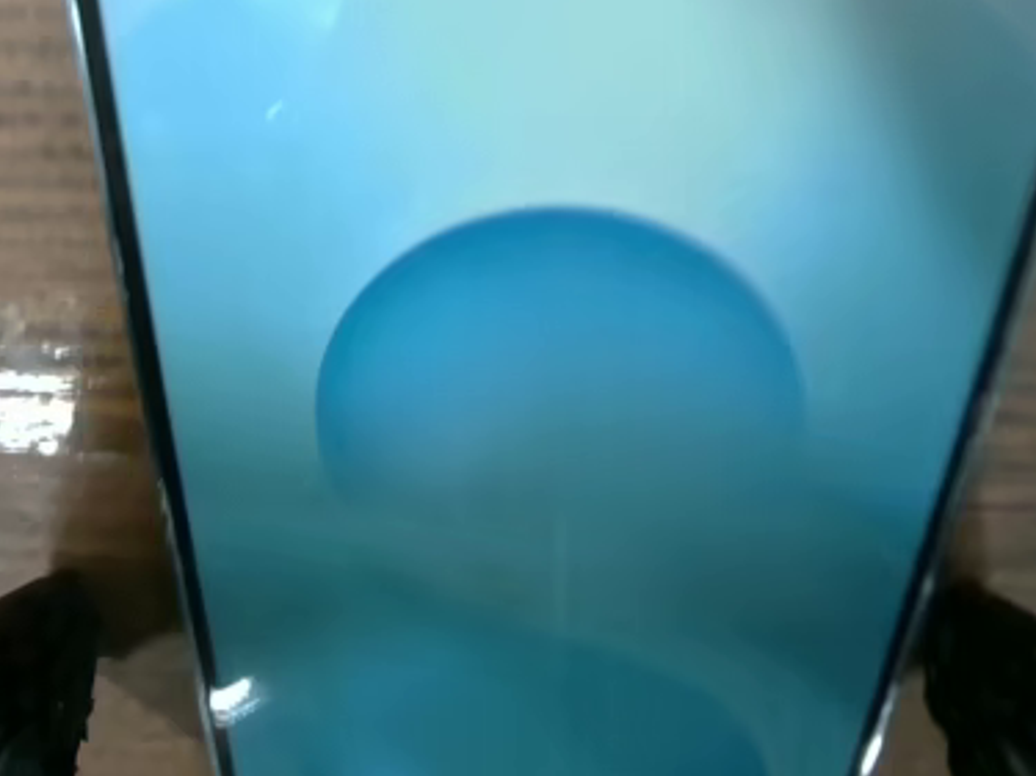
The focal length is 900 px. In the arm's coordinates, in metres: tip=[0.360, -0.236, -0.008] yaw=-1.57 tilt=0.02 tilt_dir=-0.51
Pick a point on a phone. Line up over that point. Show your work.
Phone: pixel (595, 109)
Spot straight below the gripper: (517, 630)
Gap right in the picture: about 0.006 m
Gap up in the picture: about 0.057 m
Picture right, in the arm's axes = (cos(yaw), sin(yaw)) = (cos(-1.57), sin(-1.57)) = (0.001, -1.000)
Picture up, in the arm's axes = (-sin(yaw), cos(yaw)) = (1.000, 0.001)
Move = gap right * picture right + gap up * picture up = 0.006 * (0.001, -1.000) + 0.057 * (1.000, 0.001) = (0.057, -0.006) m
Target = tip + move = (0.360, -0.236) + (0.057, -0.006) = (0.417, -0.242) m
Distance to move = sqrt(0.057^2 + (-0.006)^2) = 0.057 m
Already lined up (within 0.02 m)? 0.057 >= 0.02, so no
